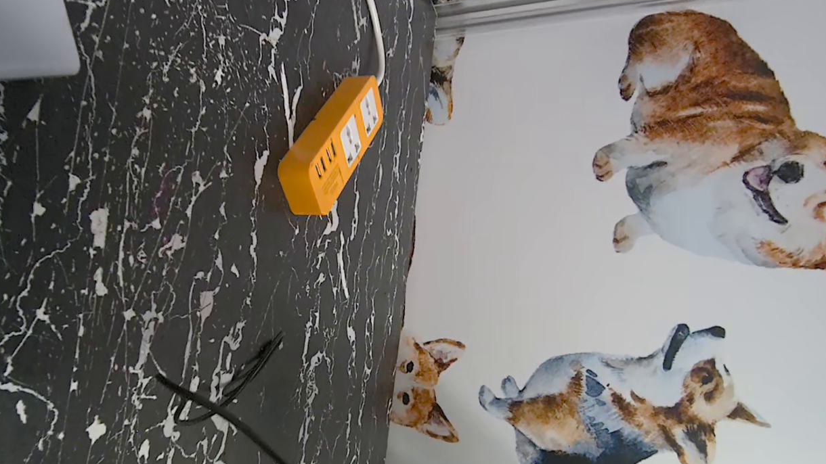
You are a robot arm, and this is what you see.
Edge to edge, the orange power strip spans 0.06 m.
